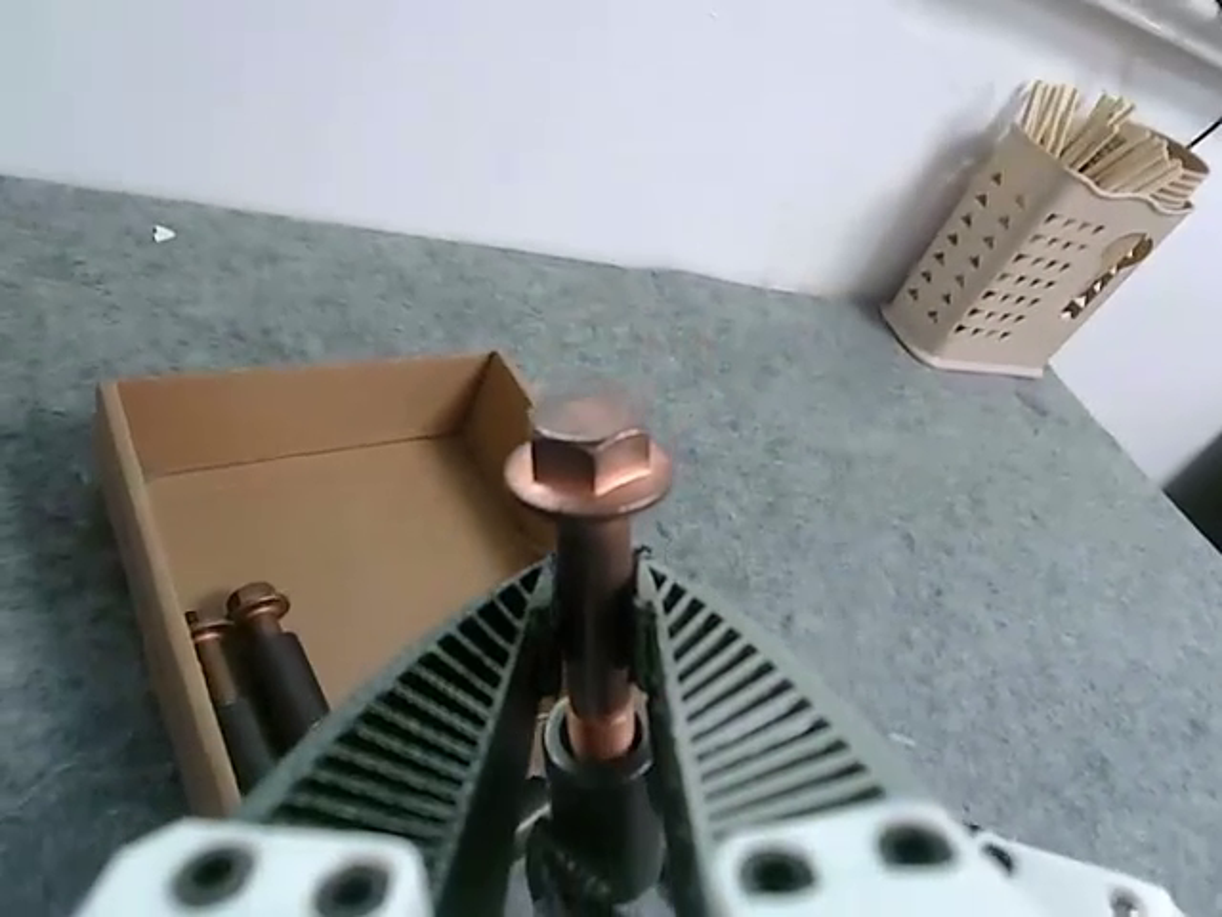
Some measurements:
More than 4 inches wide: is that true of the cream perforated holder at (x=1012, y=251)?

Yes.

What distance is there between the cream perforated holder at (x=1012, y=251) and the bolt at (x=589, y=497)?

22.0 inches.

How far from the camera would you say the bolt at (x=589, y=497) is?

4.3 inches.

